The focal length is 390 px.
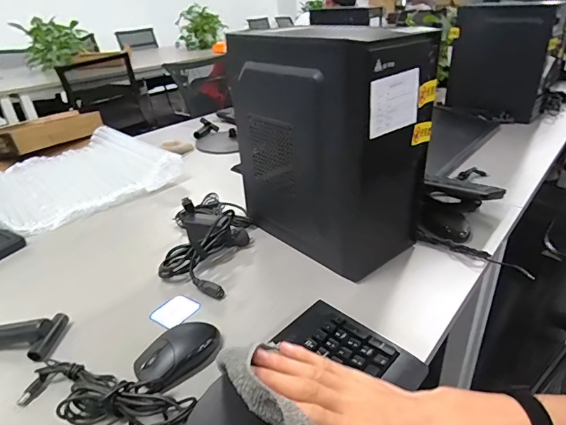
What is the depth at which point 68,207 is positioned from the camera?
0.900 meters

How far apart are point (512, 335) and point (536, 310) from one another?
0.409 ft

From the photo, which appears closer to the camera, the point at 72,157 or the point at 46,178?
the point at 46,178

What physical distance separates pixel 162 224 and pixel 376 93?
0.543m

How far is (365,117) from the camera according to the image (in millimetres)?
510

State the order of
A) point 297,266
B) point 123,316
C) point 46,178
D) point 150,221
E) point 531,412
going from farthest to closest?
point 46,178
point 150,221
point 297,266
point 123,316
point 531,412

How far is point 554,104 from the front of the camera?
138.5cm

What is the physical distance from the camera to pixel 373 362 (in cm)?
45.2

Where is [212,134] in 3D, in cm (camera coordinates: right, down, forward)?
(-25.1, -27.6, 141.5)

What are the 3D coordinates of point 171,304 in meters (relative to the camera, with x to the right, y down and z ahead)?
(-0.170, 0.141, 0.605)

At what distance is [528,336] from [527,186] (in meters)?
0.577

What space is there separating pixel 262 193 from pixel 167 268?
0.214 m

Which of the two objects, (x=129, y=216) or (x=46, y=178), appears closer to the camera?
(x=129, y=216)

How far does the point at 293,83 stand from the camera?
0.562m

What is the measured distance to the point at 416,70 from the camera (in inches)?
20.81

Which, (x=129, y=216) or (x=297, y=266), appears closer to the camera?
(x=297, y=266)

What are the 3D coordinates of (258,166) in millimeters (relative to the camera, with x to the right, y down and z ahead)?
(-43, -81, 704)

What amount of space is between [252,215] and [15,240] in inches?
18.35

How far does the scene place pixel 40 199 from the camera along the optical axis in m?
0.954

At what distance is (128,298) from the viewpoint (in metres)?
0.625

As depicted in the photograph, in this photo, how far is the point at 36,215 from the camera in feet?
2.900

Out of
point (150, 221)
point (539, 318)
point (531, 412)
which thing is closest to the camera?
point (531, 412)

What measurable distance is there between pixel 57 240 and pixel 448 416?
0.767 m
